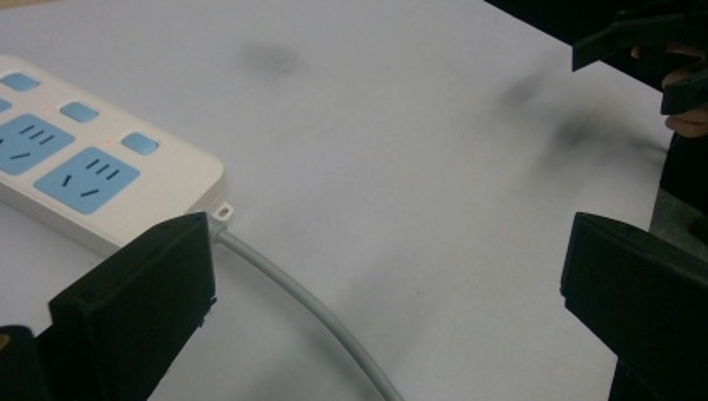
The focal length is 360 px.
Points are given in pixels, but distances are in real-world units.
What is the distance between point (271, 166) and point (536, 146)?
0.815 ft

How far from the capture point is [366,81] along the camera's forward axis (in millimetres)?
343

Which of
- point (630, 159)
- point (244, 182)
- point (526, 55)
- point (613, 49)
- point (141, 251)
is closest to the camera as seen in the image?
point (141, 251)

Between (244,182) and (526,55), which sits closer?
(244,182)

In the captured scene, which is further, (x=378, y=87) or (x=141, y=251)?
(x=378, y=87)

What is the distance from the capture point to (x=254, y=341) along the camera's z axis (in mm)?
178

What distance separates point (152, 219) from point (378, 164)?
0.520 feet

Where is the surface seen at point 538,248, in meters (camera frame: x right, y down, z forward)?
(0.133, 0.034, 0.261)

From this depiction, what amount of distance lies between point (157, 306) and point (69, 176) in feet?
0.519

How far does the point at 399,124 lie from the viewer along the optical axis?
12.36 inches

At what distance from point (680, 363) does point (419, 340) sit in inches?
5.74

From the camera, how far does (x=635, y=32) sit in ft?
0.963

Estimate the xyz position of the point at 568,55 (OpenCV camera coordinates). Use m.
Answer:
(0.290, -0.196, 0.487)

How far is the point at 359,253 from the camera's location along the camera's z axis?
0.735 ft

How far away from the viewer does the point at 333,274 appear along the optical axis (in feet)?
0.691

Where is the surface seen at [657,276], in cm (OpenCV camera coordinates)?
(5.5, 1.4, 6.5)

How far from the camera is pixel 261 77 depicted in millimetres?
311

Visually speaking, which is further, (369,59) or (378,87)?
(369,59)

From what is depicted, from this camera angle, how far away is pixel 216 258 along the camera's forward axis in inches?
7.90

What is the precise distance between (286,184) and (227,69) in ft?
0.439

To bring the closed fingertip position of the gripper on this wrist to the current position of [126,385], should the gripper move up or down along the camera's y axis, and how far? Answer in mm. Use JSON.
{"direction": "down", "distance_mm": 23}

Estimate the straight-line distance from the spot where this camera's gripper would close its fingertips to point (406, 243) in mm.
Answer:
127

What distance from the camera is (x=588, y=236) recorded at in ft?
0.260

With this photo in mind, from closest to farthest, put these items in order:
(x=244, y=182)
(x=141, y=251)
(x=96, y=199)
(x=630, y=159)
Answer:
(x=141, y=251), (x=96, y=199), (x=244, y=182), (x=630, y=159)

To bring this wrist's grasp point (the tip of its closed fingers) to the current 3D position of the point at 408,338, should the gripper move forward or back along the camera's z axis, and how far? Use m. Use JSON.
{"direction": "forward", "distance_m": 0.083}

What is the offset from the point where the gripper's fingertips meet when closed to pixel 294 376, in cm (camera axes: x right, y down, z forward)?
(-3.8, 7.6, 5.9)

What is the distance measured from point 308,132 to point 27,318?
0.637 ft
